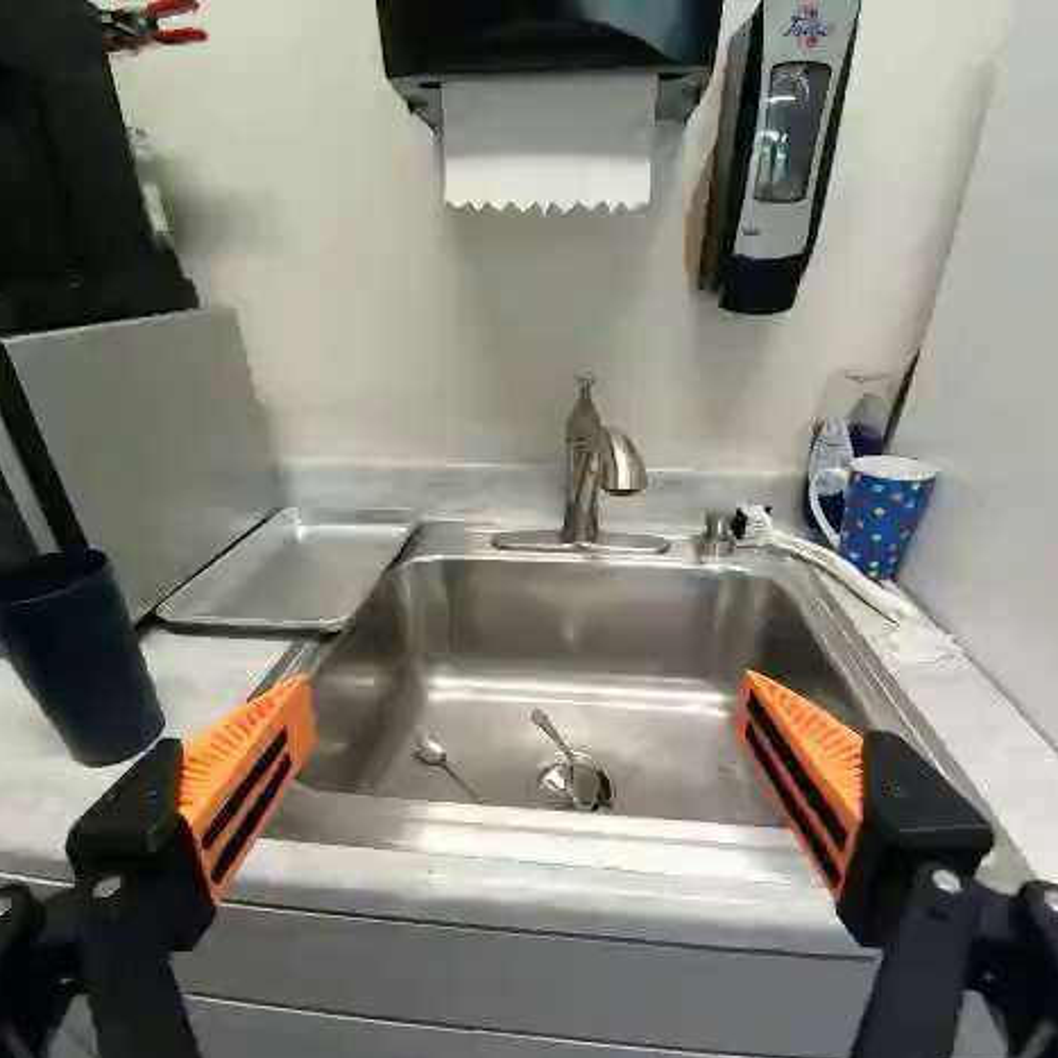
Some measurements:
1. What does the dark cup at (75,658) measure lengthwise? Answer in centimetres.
18.2cm.
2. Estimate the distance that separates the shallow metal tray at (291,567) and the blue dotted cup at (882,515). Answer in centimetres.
75.7cm.
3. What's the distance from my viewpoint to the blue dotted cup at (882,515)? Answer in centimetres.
65.0cm.
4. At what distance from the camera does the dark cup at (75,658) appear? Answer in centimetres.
40.4cm.
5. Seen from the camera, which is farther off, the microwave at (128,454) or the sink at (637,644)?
The sink.
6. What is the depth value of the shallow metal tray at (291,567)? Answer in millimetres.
735mm.
